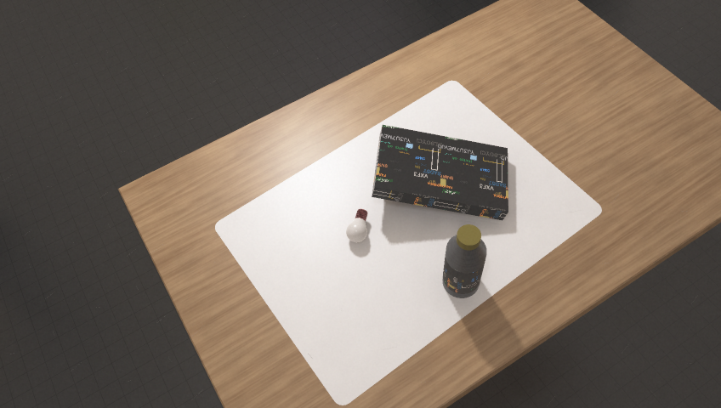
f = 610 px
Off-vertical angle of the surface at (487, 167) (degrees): 78 degrees
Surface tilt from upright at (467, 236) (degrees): 90 degrees
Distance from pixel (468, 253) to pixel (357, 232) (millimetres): 190 mm
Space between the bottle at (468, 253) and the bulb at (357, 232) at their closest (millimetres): 125 mm
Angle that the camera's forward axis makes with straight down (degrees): 33 degrees
